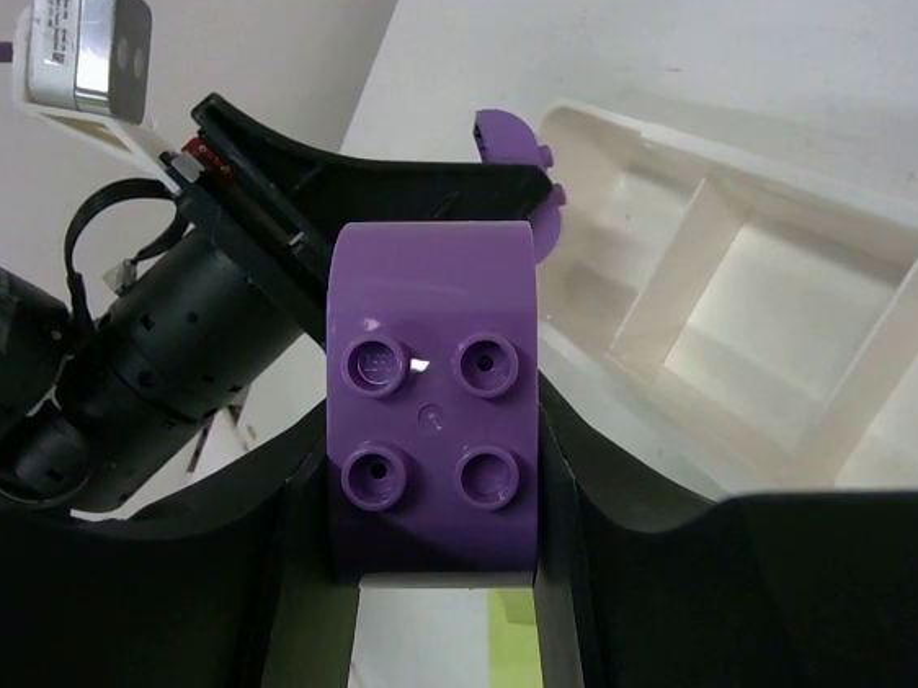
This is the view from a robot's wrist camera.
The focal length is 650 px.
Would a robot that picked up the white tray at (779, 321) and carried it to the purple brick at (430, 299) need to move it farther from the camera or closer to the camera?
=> closer
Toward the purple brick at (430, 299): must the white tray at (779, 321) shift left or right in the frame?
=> left
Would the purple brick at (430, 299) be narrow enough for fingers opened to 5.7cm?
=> yes
